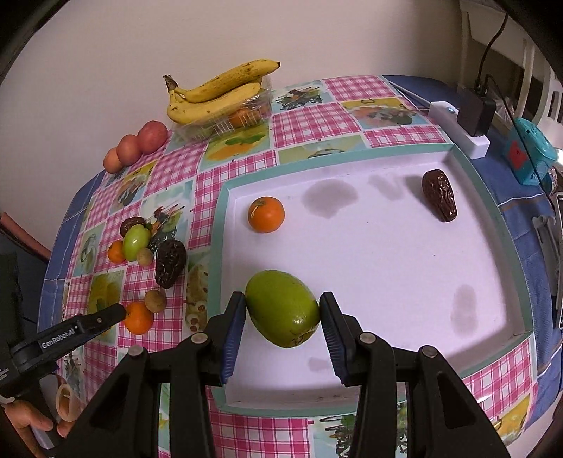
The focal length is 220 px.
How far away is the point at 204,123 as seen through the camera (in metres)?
0.309

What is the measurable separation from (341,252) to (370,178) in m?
0.098

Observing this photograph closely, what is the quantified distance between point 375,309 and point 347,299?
0.027 meters

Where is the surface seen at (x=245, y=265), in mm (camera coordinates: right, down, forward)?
(-35, 24, 214)

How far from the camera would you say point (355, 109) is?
0.298 meters

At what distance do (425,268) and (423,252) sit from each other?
1.6cm

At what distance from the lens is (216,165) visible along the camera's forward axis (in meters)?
0.298

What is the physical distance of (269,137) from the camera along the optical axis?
299 millimetres

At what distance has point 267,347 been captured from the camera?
172 mm

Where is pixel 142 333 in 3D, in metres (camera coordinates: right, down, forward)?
(-0.159, 0.106, 0.196)

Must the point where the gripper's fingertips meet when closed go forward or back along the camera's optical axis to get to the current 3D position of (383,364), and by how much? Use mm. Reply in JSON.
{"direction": "back", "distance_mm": 68}

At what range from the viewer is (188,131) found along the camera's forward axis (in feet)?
1.068

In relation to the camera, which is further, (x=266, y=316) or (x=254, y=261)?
(x=254, y=261)

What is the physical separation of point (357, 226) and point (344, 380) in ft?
0.523

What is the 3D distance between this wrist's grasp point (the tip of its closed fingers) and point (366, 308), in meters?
0.083

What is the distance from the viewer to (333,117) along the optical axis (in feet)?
0.952

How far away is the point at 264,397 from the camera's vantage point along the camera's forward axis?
152 mm

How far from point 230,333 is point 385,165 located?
0.773ft

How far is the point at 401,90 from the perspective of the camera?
1.012ft

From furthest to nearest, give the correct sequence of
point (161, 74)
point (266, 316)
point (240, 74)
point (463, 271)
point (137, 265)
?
point (161, 74) > point (240, 74) > point (137, 265) > point (463, 271) > point (266, 316)

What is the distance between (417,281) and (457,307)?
0.166 feet

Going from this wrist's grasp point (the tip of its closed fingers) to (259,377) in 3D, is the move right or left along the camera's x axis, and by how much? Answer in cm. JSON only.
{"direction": "left", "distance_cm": 1.9}

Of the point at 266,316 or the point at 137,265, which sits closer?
the point at 266,316

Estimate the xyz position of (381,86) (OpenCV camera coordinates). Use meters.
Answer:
(0.209, -0.320, 0.321)

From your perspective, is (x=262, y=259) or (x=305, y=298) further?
(x=262, y=259)

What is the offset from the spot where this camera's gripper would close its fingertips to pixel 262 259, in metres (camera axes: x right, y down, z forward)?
(-0.019, -0.019, 0.083)

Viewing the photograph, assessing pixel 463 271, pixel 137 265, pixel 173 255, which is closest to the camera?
pixel 463 271
